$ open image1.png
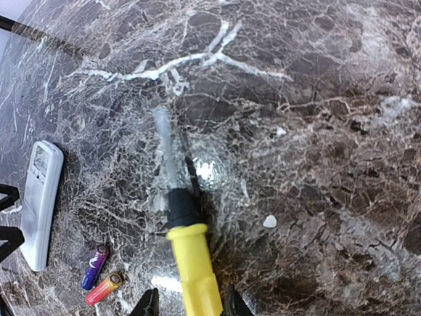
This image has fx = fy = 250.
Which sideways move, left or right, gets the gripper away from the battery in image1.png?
right
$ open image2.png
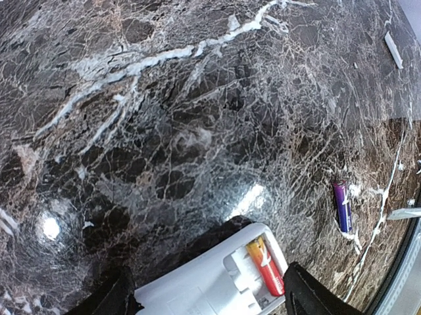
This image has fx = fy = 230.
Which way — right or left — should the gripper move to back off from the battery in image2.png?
left
